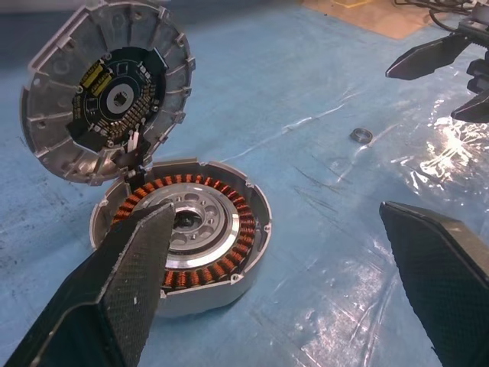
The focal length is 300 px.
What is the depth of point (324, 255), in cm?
19.7
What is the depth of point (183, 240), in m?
0.162
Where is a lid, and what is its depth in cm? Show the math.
Pixel: (104, 99)
Opposite edges: (44, 165), (169, 20)
Size in pixels = √((169 − 44)² + (165 − 20)²) = 191 px
Physical size ≈ 8.6 cm
Depth = focal length × physical size ÷ size in pixels = 300 × 8.6 ÷ 191 = 13.5 cm
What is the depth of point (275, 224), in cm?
21.2
